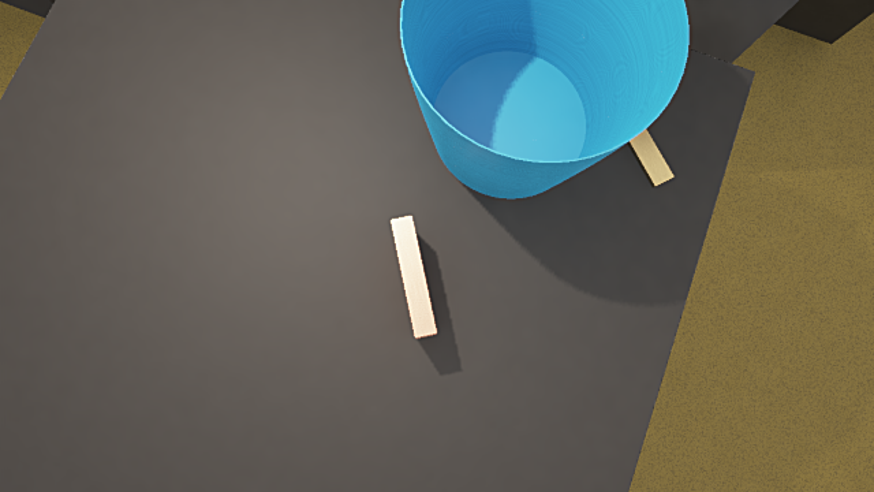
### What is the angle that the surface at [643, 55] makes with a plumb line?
About 7 degrees.

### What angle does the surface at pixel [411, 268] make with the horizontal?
About 0 degrees.

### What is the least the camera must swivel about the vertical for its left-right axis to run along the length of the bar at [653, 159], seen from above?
About 64 degrees.

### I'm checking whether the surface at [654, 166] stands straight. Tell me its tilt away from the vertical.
About 89 degrees.

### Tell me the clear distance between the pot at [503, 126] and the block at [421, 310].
About 0.074 m.

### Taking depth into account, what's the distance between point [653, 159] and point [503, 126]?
About 0.194 m.

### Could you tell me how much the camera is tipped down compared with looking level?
About 80 degrees.

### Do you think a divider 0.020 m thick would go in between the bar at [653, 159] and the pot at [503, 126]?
Yes.

